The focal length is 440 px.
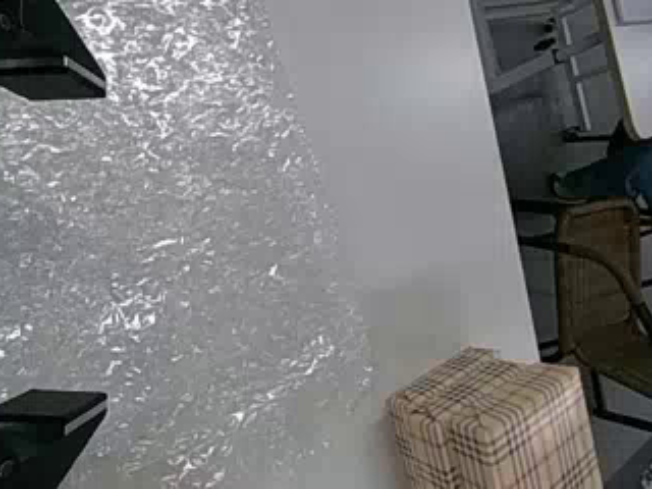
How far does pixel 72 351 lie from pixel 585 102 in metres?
2.212

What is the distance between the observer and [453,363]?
1.174 ft

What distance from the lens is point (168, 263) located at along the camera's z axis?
0.235 m

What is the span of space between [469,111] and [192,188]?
0.275m

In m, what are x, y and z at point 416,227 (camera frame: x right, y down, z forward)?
(0.073, -0.014, 0.359)

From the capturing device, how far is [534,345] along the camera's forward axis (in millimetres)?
433

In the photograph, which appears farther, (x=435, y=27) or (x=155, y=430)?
(x=435, y=27)

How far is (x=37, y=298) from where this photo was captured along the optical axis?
20.1 cm

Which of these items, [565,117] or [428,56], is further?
[565,117]

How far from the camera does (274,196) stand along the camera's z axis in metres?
0.269

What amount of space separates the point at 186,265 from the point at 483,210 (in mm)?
277

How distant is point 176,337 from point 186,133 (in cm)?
11.2

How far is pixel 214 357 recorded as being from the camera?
25.4 centimetres

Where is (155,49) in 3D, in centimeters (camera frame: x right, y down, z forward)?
(-9.1, -10.4, 23.1)

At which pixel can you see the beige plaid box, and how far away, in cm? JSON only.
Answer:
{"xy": [526, 428], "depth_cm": 27.2}

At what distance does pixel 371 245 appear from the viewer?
335 millimetres

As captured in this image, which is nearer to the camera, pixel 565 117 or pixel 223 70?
pixel 223 70

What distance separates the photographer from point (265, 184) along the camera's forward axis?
0.266 meters
